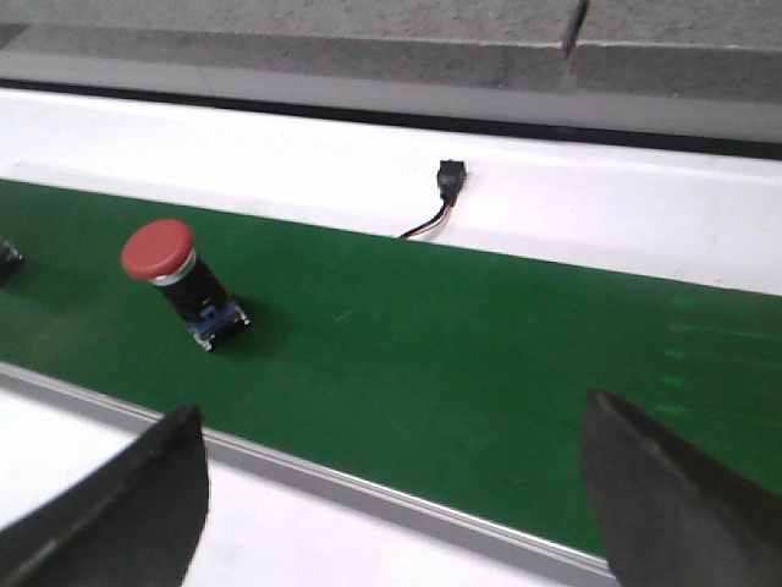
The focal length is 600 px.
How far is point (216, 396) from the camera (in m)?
0.33
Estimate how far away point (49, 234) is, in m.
0.45
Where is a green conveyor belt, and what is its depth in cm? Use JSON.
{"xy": [424, 369], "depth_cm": 31.4}
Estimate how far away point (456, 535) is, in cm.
29.7
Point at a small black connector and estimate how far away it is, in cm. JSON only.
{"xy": [452, 174], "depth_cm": 47.0}
